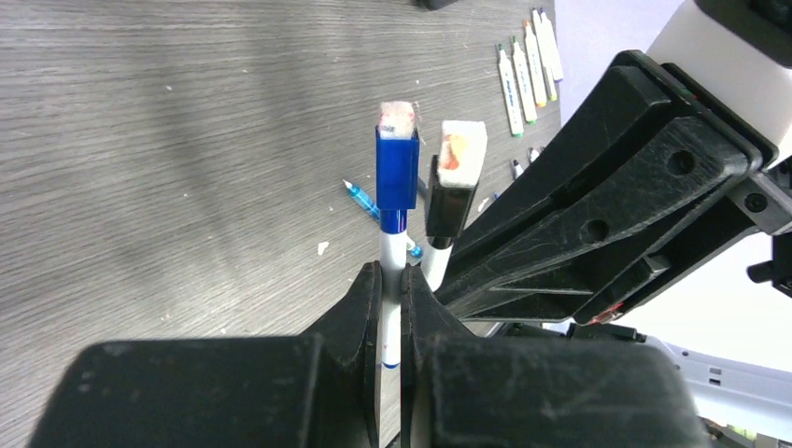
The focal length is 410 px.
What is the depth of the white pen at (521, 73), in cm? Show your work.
True size ≈ 11.1 cm
Edges: (515, 36), (531, 123)
Size in the image = √((531 − 515)² + (123 − 36)²) = 88 px
Distance = focal length × true size ÷ size in the image = 410 × 11.1 ÷ 88 = 51.7 cm
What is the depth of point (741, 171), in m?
0.12
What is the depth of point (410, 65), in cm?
34.1
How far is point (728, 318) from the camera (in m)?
0.63
